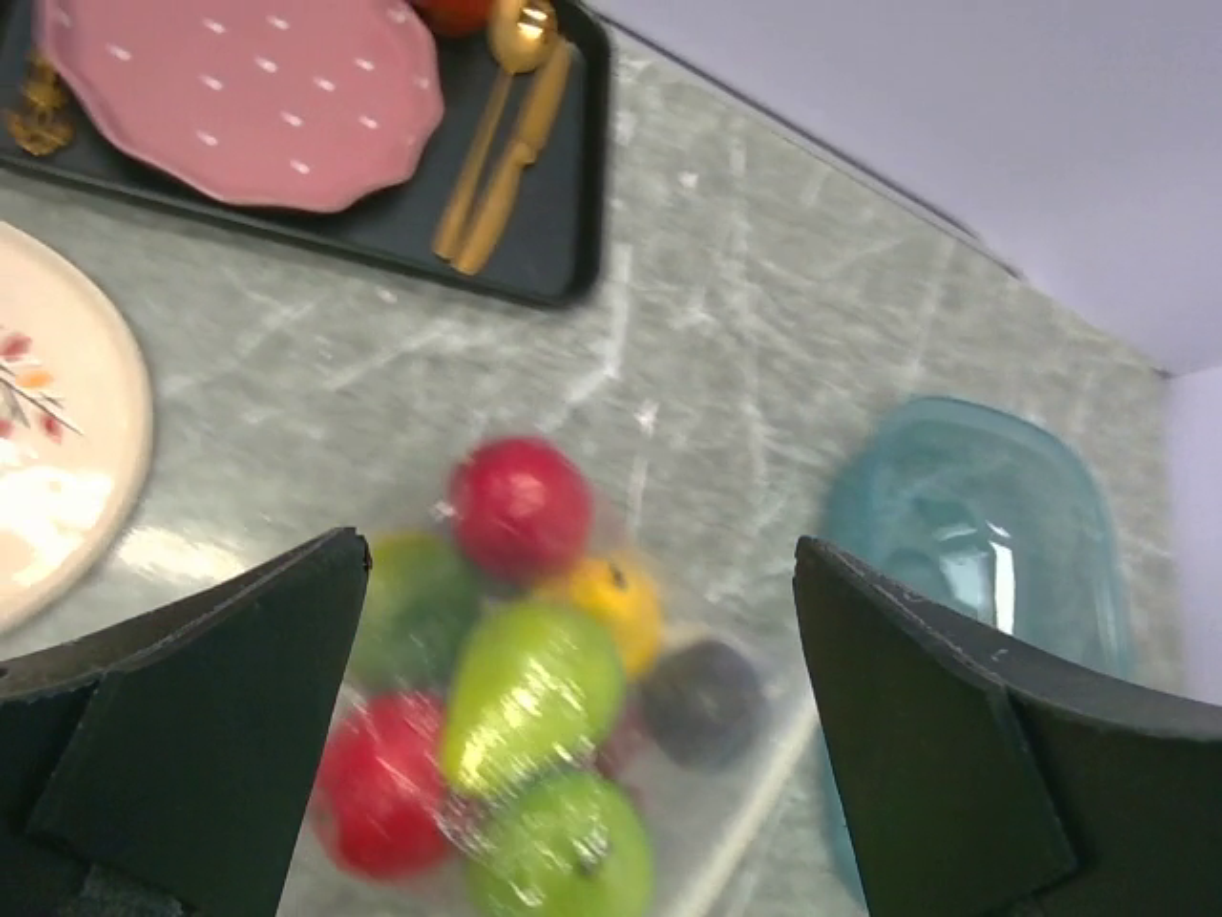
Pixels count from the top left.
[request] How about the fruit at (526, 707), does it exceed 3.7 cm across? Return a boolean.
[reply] True
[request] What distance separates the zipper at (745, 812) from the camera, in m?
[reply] About 0.369 m
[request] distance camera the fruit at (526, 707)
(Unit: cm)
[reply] About 30.7 cm
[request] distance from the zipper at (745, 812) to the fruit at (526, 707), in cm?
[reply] About 14.0 cm
